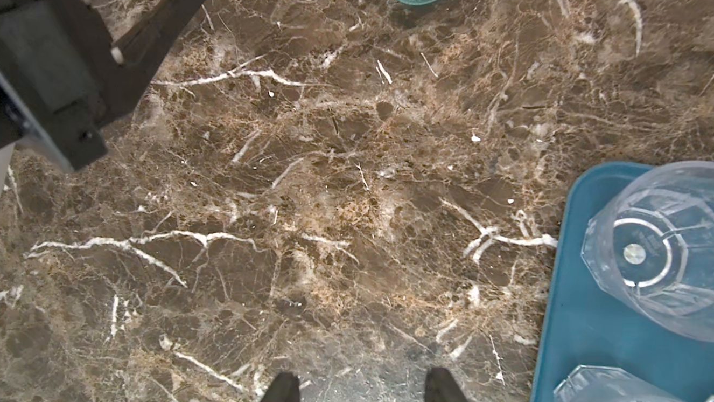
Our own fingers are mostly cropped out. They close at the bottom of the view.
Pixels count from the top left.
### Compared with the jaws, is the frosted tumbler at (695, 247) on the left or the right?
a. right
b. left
a

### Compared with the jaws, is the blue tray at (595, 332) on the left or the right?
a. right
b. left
a

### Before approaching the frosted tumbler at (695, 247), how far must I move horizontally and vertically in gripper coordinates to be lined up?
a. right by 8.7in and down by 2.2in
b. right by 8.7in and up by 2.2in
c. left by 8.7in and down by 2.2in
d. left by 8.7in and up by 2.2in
a

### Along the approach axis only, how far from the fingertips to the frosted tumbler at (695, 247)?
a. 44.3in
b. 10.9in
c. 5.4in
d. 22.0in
c

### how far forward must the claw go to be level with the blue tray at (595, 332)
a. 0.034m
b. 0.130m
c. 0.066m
b

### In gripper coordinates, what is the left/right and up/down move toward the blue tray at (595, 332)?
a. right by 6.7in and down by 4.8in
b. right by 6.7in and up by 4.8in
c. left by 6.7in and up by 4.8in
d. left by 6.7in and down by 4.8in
a

